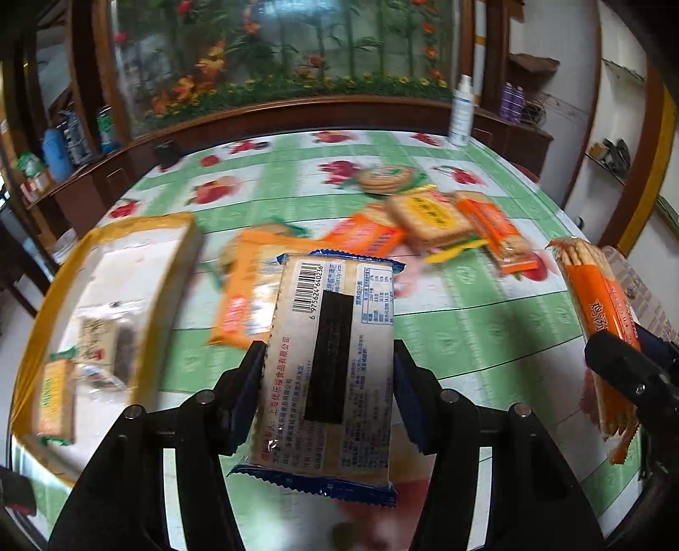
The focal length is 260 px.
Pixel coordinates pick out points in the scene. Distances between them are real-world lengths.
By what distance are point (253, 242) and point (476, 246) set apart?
7.68 inches

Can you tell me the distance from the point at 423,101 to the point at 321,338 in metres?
1.35

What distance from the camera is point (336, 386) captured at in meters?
0.10

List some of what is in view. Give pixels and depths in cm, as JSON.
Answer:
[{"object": "blue-edged cracker pack", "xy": [329, 365], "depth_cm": 10.3}, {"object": "yellow box", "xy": [140, 237], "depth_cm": 27.0}]

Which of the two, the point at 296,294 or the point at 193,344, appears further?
the point at 193,344

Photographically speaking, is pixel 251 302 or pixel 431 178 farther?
pixel 431 178

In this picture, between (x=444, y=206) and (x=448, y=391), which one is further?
(x=444, y=206)

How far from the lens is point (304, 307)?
0.12 meters

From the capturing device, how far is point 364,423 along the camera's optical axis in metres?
0.09

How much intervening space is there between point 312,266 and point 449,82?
1446mm

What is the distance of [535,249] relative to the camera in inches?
9.85

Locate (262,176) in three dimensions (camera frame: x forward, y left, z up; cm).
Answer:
(38.4, 10.2, 16.0)

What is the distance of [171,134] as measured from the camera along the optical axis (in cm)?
98.1

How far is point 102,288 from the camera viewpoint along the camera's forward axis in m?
0.23

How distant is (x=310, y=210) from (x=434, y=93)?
48.56 inches

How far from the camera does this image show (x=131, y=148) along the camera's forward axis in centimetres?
96.0

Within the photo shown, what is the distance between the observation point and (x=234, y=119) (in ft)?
3.29

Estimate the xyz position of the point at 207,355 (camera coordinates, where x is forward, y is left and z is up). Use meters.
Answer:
(0.185, 0.094, -0.061)
